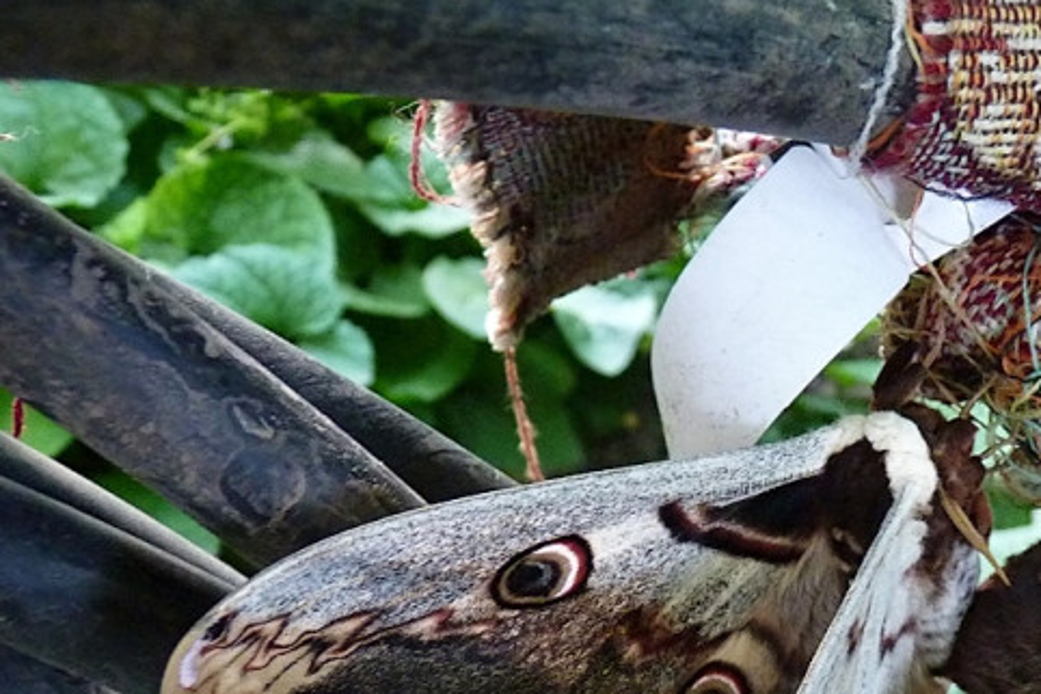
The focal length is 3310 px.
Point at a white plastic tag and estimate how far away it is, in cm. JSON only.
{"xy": [789, 290], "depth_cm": 30.4}
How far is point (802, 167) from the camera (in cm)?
30.3
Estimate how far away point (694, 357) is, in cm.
30.9
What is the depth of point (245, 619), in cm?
27.3
